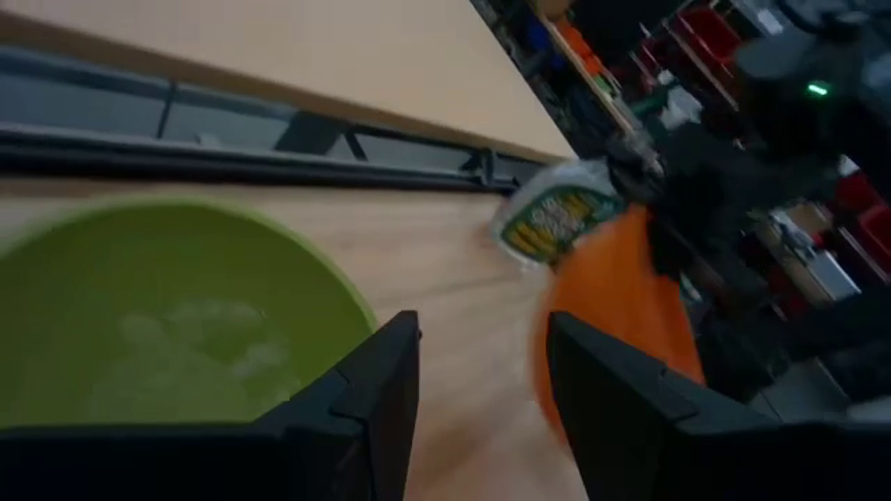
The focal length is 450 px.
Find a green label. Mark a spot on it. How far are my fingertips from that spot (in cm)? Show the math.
Where the fingertips would meet: pixel (490, 334), depth ≈ 11.0 cm
Green label: pixel (571, 208), depth ≈ 56.7 cm
Ahead = object depth - fingertip depth = 56.7 - 11.0 = 45.7 cm
Right of the fingertips ≈ 14.4 cm
Down from the fingertips ≈ -7.9 cm
Distance = √(ahead² + right² + down²) = √(45.7² + 14.4² + (-7.9)²) = 48.6 cm
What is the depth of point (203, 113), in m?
0.383
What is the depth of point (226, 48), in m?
0.405
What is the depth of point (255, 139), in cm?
39.8
